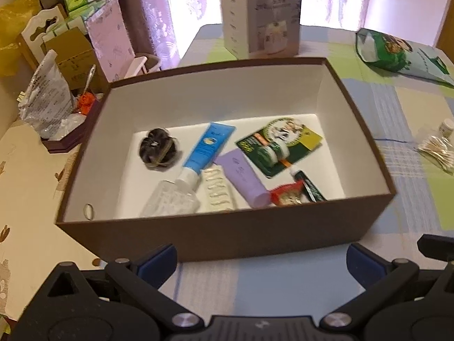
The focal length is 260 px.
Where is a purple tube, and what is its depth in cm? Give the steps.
Location: (239, 173)
Edges: (235, 187), (254, 172)
Apparent size = √((254 - 235)² + (187 - 172)²) = 24 px
Actual size ≈ 3.3 cm
Distance from the camera = focal length · actual size / apparent size = 260 · 3.3 / 24 = 35.8 cm
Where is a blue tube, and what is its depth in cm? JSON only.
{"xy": [216, 135], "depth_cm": 41.7}
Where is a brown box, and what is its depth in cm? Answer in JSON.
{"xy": [109, 187], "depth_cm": 33.5}
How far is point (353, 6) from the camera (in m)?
1.263
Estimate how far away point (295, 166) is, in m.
0.391
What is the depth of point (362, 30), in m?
0.556
